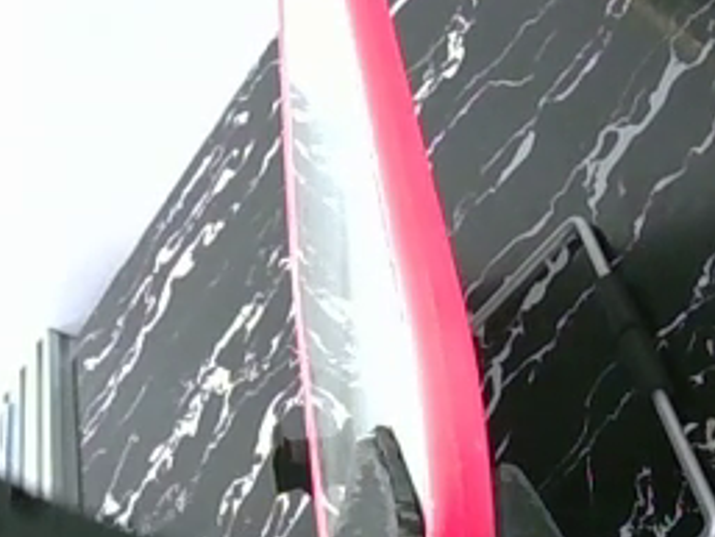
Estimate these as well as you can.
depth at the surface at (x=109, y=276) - 0.910m
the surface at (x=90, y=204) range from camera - 0.874m
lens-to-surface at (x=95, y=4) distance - 0.794m
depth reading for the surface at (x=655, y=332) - 0.350m
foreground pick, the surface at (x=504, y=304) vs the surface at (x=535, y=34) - the surface at (x=504, y=304)
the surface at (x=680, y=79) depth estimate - 0.395m
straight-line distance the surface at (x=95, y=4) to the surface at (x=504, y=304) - 0.481m
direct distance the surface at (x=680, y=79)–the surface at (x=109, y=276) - 0.609m
